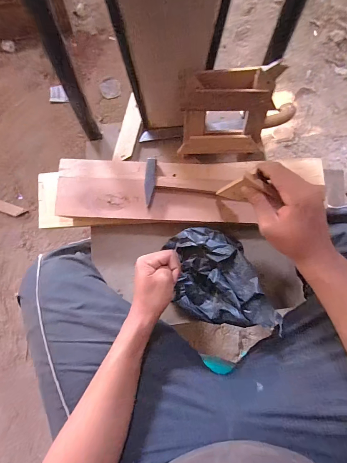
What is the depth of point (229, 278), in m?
0.467
